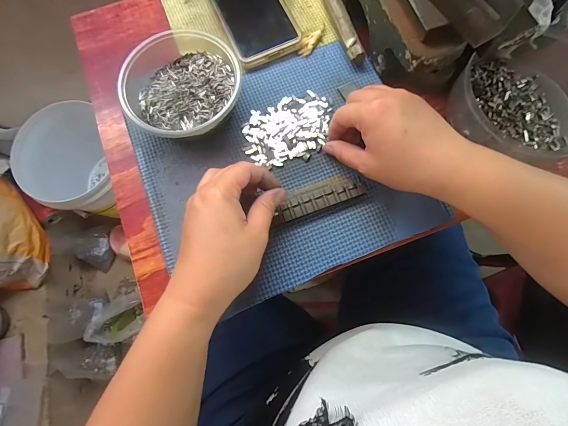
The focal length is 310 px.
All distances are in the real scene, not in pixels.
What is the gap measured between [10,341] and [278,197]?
0.900 metres

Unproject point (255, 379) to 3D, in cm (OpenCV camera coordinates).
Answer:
(-3.6, 21.4, 39.6)

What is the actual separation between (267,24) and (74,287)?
3.030ft

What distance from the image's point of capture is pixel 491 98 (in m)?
0.328

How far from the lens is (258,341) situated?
0.417 metres

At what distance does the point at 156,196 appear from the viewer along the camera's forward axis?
31.2 centimetres

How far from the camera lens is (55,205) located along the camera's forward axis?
795mm

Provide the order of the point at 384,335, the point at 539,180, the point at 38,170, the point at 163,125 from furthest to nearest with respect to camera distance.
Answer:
the point at 38,170 > the point at 384,335 > the point at 163,125 > the point at 539,180

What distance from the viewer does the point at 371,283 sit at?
0.442 meters

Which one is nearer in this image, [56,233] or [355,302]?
[355,302]

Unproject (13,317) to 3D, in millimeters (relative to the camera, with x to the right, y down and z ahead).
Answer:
(-690, 267, 788)

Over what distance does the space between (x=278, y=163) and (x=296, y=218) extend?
0.061m

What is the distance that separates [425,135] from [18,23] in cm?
75.1

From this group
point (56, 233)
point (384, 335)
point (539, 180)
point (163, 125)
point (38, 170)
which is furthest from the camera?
point (56, 233)

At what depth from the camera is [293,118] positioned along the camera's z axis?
1.054 ft

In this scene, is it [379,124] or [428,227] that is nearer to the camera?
[379,124]

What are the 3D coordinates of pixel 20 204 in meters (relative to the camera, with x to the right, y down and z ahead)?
(-0.648, -0.020, 0.759)

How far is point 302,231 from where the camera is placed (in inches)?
11.68

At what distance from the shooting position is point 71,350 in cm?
83.3

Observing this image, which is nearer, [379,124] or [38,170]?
[379,124]

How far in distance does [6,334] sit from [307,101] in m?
0.936

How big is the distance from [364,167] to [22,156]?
86.6 cm

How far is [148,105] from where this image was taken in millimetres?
310
